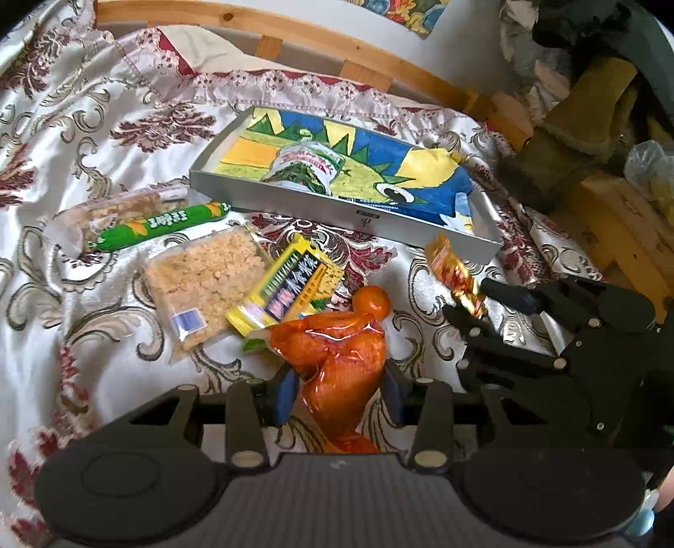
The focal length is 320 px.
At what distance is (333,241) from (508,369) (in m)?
0.195

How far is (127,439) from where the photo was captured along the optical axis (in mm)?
57

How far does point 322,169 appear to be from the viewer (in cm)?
35.5

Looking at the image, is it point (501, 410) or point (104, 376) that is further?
point (104, 376)

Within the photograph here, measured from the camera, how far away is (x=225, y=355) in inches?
7.88

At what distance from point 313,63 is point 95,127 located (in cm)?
46.7

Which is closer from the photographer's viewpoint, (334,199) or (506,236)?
(334,199)

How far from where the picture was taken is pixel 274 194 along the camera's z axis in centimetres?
28.9

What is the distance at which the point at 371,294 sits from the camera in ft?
0.888

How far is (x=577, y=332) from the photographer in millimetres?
148

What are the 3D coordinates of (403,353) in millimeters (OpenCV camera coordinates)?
(53, 51, 258)

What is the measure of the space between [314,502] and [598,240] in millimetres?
581

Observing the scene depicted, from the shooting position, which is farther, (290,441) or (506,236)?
(506,236)

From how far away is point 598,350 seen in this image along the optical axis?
125 mm

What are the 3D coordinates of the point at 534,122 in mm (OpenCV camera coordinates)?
(415, -365, 499)

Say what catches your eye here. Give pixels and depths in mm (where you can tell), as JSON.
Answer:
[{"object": "orange clear packet", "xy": [337, 362]}, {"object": "yellow cracker packet", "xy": [291, 287]}, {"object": "wooden bed rail", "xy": [294, 31], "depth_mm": 475}, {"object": "grey tray", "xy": [349, 210], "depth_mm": 302}, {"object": "green sausage stick", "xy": [155, 225], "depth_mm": 219}]

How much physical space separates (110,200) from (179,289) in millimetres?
108

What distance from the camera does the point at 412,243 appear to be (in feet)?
1.083
